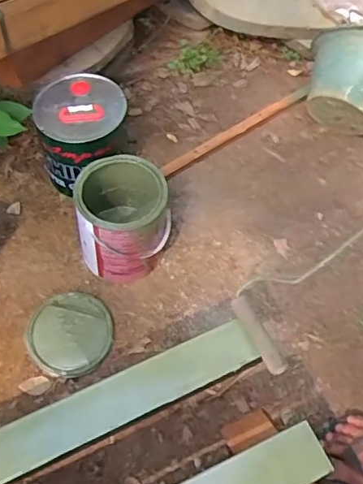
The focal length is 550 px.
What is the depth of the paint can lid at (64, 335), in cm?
101.5
